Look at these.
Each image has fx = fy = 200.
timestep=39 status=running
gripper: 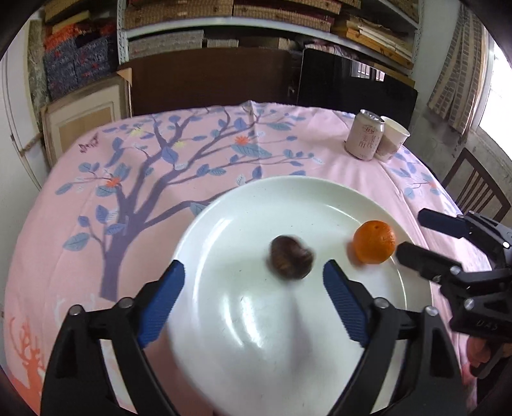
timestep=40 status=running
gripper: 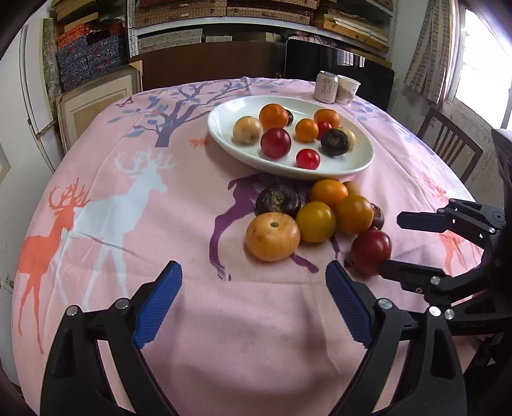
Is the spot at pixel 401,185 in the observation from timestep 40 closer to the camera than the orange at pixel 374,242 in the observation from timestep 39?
No.
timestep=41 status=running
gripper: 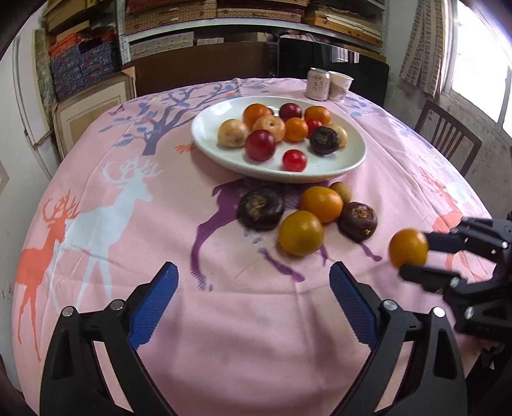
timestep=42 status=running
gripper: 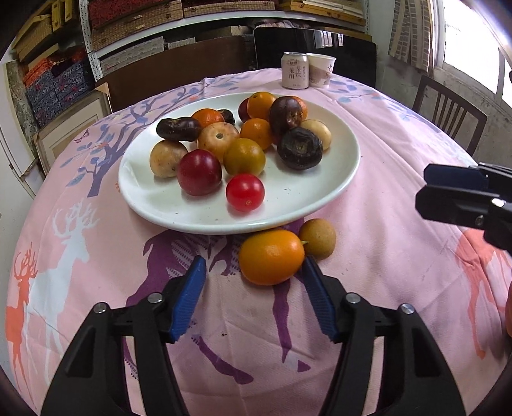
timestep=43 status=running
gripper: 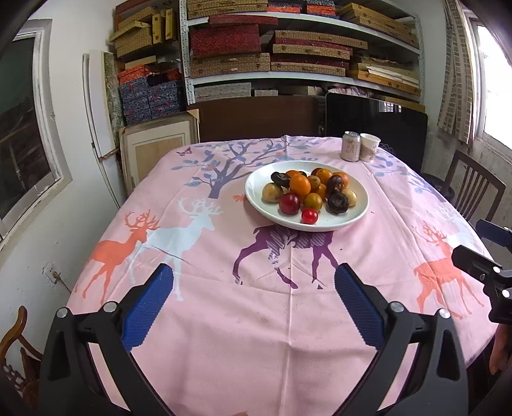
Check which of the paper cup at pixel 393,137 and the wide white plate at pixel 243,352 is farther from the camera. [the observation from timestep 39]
paper cup
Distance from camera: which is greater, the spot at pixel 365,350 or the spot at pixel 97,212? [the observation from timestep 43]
spot at pixel 97,212
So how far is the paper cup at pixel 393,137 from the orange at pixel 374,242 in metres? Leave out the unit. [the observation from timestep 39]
0.271
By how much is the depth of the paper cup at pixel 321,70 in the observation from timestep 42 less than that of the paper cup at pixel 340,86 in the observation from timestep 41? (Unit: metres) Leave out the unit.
0.080
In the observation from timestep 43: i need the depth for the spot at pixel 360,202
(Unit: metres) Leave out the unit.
0.360
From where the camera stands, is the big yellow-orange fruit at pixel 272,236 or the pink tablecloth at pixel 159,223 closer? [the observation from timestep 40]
big yellow-orange fruit
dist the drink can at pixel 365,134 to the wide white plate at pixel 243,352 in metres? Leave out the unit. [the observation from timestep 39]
0.376
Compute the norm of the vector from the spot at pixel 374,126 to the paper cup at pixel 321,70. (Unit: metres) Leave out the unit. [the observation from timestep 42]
0.216
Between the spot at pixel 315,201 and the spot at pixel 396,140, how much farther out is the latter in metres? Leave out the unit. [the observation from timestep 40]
0.181
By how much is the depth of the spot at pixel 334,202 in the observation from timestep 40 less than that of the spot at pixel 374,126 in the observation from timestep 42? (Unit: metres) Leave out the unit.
0.079
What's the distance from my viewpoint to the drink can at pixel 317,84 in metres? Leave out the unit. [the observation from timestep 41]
0.437
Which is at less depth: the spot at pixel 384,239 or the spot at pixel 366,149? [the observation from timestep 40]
spot at pixel 384,239
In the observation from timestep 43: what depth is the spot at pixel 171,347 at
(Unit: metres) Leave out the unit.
0.171
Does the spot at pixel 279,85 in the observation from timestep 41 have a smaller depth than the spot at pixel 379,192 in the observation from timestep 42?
No.
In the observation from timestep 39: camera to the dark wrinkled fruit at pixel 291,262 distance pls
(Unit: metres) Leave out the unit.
0.157
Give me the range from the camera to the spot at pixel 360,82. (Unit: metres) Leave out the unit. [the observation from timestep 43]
1.091
